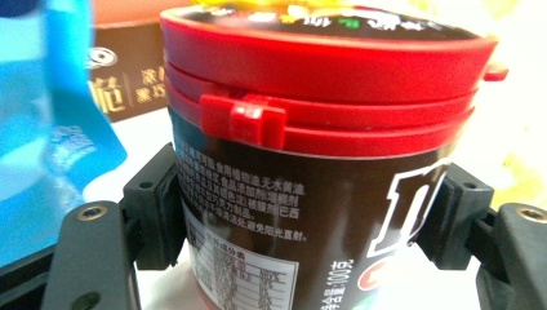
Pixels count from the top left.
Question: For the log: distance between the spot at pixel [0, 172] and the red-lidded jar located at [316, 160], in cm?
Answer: Around 8.0 cm.

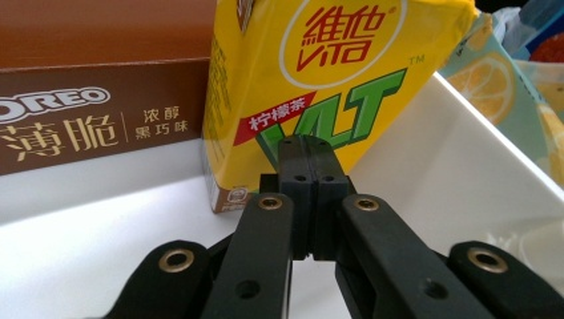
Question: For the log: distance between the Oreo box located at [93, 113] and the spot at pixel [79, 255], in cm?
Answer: Around 5.6 cm.

